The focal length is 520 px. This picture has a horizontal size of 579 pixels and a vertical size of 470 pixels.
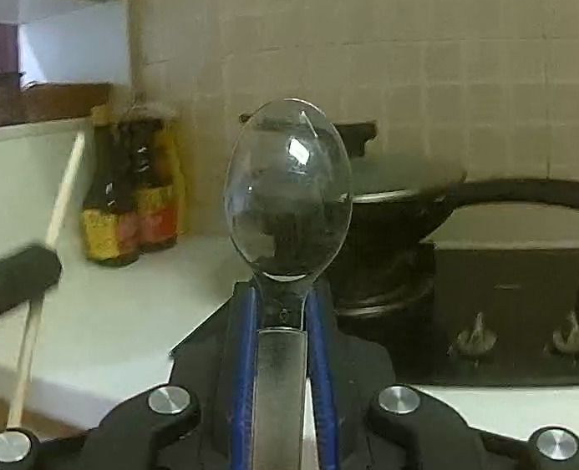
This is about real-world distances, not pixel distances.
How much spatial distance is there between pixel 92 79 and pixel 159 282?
52.7cm

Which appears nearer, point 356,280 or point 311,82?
point 356,280

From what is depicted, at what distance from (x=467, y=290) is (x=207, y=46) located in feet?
2.19

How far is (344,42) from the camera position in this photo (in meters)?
0.88

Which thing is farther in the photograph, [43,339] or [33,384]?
[43,339]

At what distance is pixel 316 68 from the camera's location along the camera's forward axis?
903mm

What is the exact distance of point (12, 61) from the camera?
1.08m

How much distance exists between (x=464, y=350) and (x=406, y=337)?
0.251 feet

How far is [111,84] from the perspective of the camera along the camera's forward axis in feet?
3.24

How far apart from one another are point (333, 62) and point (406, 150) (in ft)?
0.68

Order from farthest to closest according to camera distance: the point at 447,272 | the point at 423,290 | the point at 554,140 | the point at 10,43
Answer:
the point at 10,43 > the point at 554,140 > the point at 447,272 > the point at 423,290

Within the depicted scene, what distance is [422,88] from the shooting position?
2.812ft

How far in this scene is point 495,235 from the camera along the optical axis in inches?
34.60

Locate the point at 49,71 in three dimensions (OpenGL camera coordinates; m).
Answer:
(-0.556, 0.367, -1.048)

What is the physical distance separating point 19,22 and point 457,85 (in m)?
0.98

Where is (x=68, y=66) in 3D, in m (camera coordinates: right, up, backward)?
(-0.495, 0.368, -1.027)

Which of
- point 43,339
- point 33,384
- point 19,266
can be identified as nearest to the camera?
point 19,266

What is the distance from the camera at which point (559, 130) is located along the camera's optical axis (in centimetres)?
80.1

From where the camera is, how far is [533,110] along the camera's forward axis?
80.6cm

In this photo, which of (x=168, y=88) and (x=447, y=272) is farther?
(x=168, y=88)

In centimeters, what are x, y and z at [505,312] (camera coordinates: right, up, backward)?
(25.4, -9.6, -56.7)

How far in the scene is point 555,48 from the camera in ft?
2.51

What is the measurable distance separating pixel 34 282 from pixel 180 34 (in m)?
0.92
